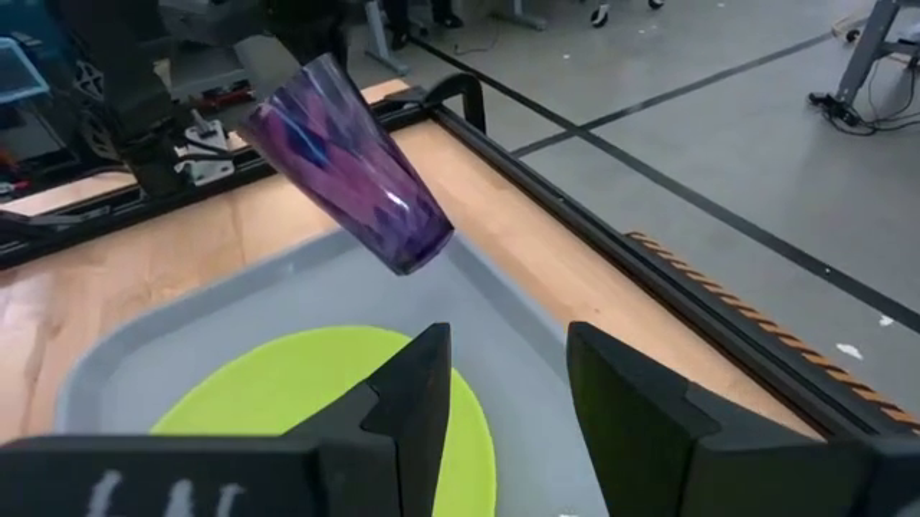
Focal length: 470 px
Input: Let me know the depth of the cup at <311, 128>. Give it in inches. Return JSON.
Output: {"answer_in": 12}
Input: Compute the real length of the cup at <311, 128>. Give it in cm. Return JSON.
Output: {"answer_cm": 16}
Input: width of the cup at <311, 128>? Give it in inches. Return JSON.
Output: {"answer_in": 3}
